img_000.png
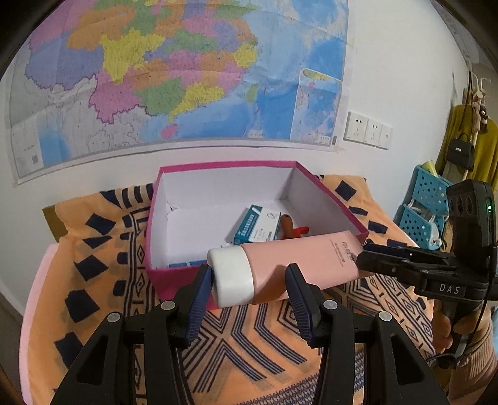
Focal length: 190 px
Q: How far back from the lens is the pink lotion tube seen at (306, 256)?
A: 14.2 centimetres
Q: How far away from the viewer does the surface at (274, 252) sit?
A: 13.3 centimetres
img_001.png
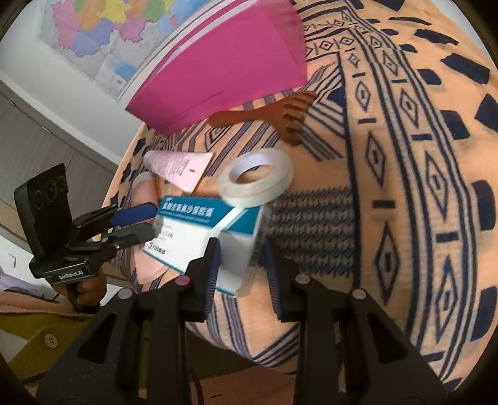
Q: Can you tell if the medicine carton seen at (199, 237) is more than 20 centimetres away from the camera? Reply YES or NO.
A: NO
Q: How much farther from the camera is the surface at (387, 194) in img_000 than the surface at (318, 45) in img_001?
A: 49.5 centimetres
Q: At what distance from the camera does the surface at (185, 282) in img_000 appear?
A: 18.2 centimetres
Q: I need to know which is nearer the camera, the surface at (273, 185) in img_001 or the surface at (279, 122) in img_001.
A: the surface at (273, 185) in img_001
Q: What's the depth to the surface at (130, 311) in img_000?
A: 21.0 centimetres
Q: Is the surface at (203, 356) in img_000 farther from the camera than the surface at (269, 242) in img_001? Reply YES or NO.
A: YES
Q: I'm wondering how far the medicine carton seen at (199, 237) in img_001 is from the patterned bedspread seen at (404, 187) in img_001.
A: 14.8 centimetres
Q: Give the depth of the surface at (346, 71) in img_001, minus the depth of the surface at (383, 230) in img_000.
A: -27.8 centimetres
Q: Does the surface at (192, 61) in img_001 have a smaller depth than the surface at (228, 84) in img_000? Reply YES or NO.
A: YES
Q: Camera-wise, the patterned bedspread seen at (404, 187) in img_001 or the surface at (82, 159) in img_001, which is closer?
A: the patterned bedspread seen at (404, 187) in img_001
